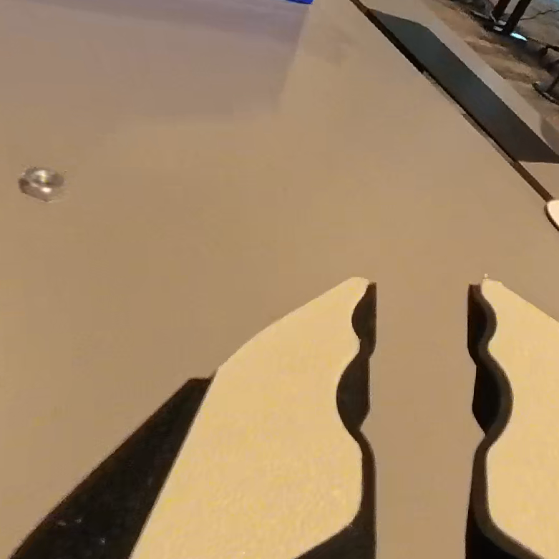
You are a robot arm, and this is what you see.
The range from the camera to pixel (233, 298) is 26 cm.
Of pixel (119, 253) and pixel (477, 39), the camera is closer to pixel (119, 253).
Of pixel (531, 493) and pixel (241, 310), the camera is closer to pixel (531, 493).
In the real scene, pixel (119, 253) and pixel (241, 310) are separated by 5 cm, point to point.
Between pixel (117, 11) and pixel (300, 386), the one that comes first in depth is pixel (300, 386).
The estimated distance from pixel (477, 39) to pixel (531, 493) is 468 cm.
